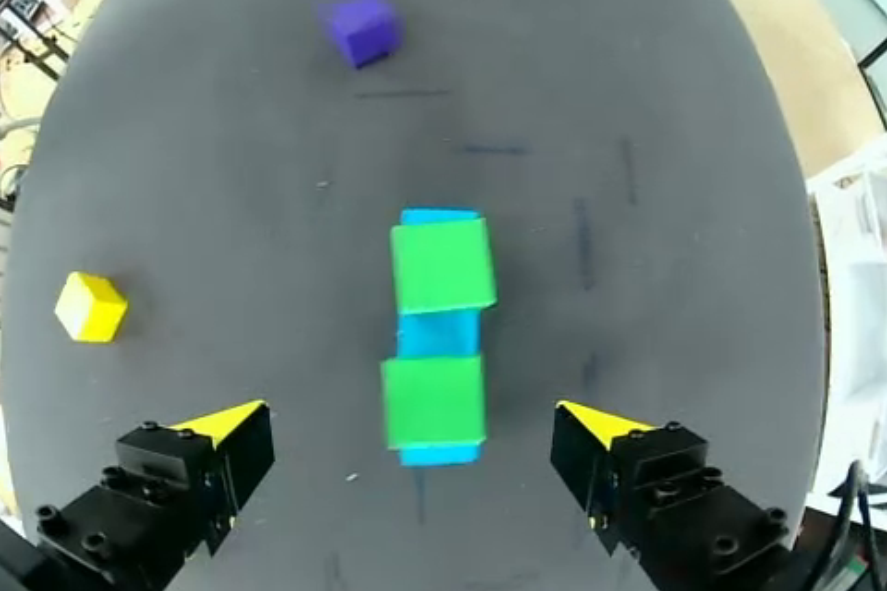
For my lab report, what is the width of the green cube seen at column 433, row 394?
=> 1.2 inches.
